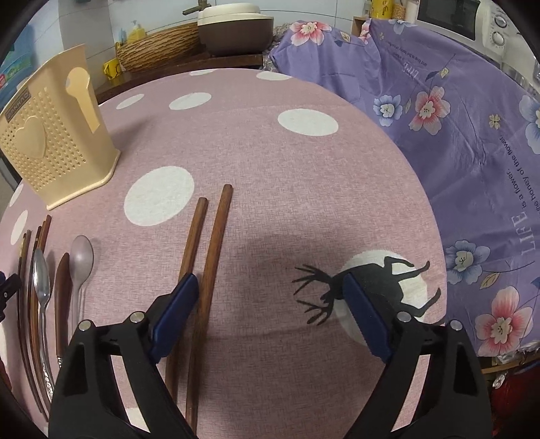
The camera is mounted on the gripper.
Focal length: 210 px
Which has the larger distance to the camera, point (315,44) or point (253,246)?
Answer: Point (315,44).
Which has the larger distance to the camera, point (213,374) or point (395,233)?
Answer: Point (395,233).
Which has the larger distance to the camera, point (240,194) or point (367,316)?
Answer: Point (240,194).
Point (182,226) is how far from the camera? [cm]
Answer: About 14.2 cm.
